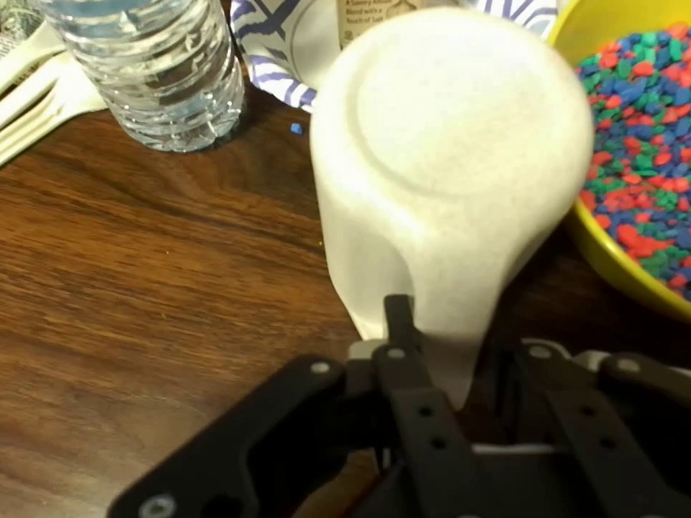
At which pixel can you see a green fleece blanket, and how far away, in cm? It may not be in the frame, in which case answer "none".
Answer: none
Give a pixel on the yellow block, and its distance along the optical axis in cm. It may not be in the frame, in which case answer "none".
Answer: none
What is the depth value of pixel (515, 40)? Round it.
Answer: About 13 cm.
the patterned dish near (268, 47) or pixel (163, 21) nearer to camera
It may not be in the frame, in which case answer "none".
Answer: Pixel (163, 21).
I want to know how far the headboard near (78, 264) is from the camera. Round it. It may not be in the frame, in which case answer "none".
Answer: none
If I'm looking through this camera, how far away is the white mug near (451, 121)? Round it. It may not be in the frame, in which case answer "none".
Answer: About 13 cm.
